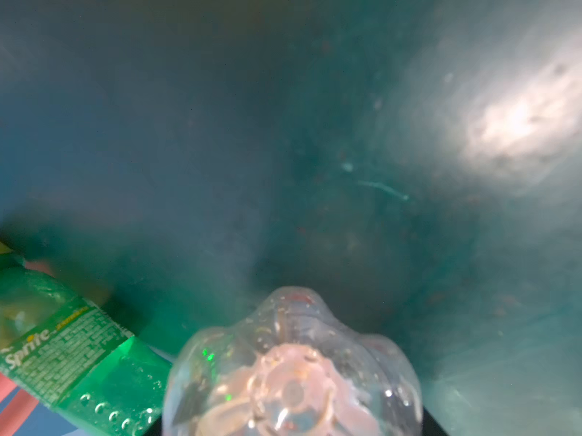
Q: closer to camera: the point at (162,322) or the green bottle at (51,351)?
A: The green bottle at (51,351).
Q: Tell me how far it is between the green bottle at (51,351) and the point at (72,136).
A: 8.5 cm.
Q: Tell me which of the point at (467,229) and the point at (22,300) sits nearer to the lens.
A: The point at (467,229).
